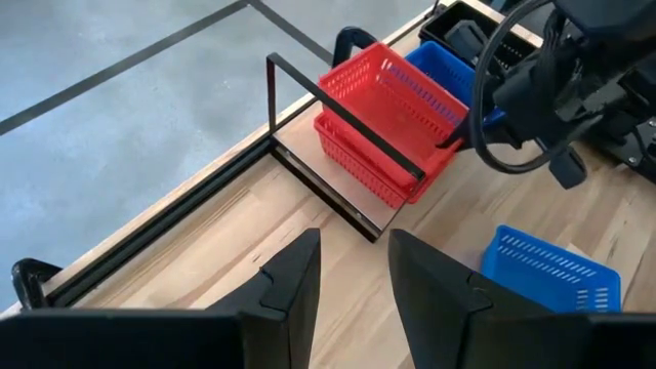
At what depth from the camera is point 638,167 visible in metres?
0.531

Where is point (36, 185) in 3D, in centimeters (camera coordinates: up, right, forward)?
(1.1, -117.4, 131.1)

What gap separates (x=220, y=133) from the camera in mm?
1500

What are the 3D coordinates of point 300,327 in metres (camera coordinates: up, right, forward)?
(-0.029, -0.006, 0.068)

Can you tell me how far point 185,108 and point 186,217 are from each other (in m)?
1.279

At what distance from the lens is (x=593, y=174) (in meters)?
0.535

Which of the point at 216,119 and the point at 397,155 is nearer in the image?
the point at 397,155

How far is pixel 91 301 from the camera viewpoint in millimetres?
385

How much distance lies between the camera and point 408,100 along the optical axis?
1.539 ft

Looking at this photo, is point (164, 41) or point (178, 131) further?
point (164, 41)

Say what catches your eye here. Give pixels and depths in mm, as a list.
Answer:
- blue basket [448,62]: 469 mm

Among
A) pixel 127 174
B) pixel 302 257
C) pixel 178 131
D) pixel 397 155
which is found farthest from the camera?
pixel 178 131

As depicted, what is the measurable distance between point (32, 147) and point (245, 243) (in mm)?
1512

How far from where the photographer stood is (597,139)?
544mm

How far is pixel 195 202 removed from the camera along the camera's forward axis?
1.435 ft

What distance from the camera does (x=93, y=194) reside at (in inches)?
51.63

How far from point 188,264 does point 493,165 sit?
1.222 feet

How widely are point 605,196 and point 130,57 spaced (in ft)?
6.468
